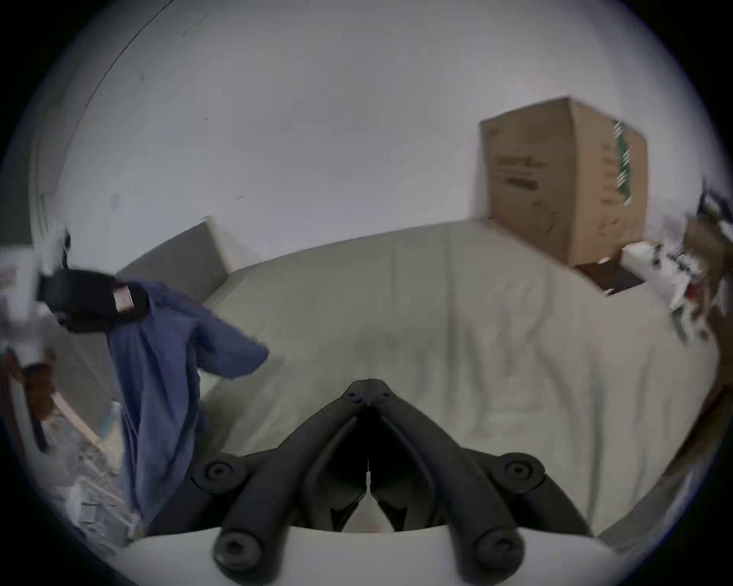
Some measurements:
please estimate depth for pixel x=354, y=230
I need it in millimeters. Approx. 1051mm.
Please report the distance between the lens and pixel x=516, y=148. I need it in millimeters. Approx. 555mm.
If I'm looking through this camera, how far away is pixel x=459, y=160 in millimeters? Approx. 832mm.
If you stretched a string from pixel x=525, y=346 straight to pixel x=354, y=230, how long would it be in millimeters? Approx. 911mm.
